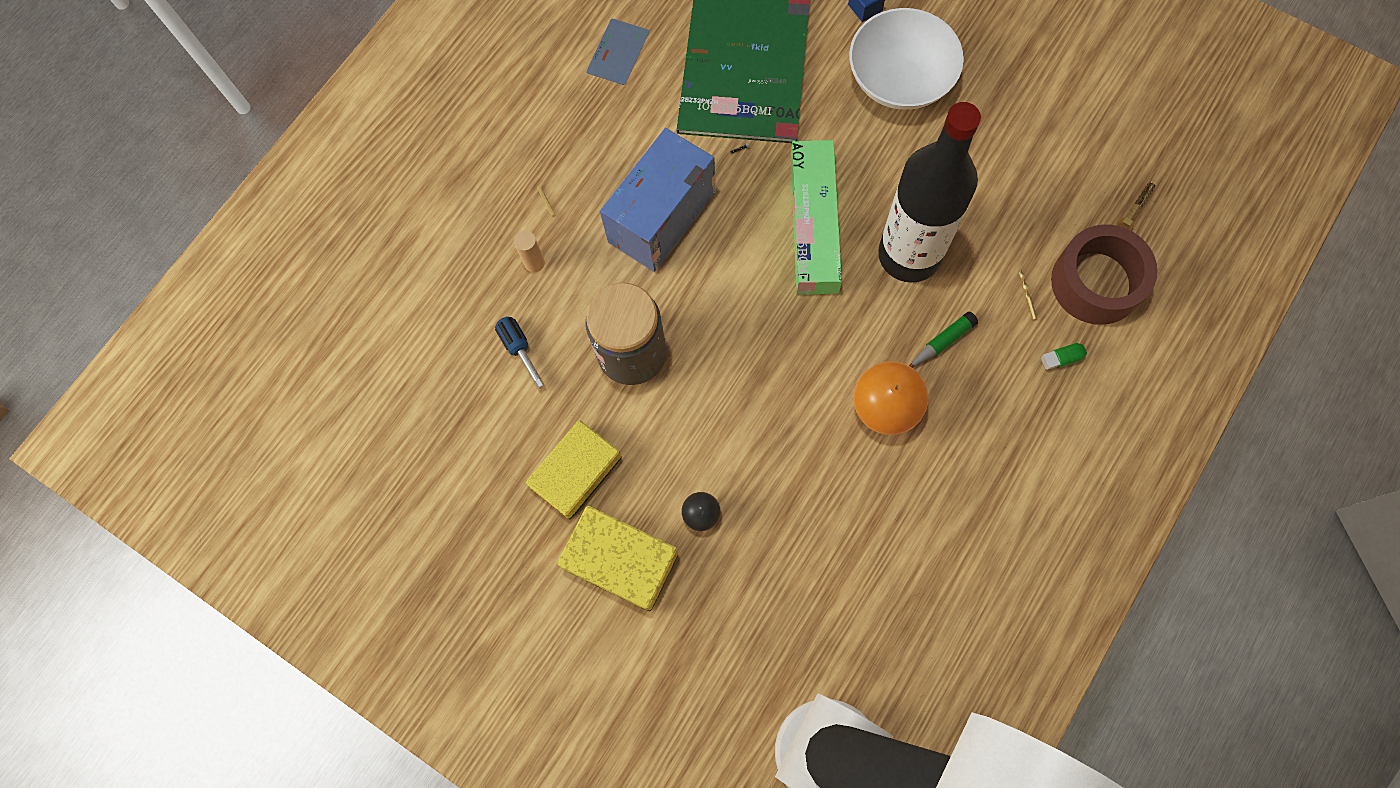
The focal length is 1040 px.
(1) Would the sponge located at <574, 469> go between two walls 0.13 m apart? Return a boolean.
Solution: True
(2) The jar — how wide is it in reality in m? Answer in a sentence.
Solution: I'd estimate 0.076 m.
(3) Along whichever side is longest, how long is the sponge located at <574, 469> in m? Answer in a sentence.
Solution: It's about 0.090 m long.
